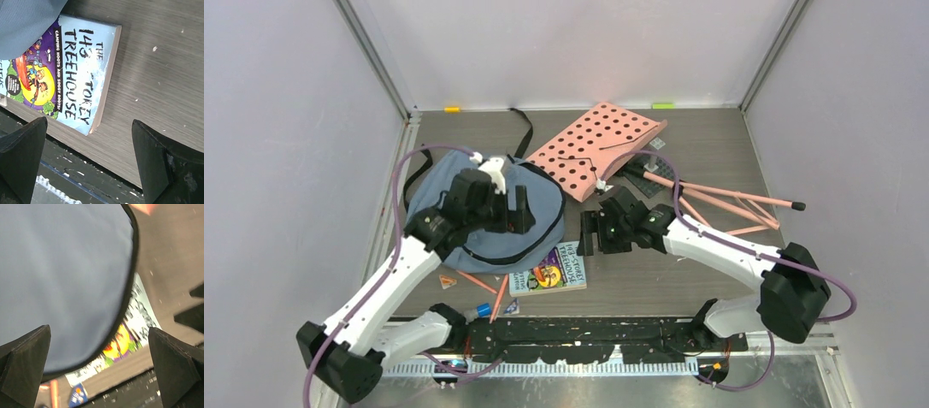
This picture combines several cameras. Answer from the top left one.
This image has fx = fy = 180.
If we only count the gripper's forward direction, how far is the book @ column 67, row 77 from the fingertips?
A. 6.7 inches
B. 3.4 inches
B.
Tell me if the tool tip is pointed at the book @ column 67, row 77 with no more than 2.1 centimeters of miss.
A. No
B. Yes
A.
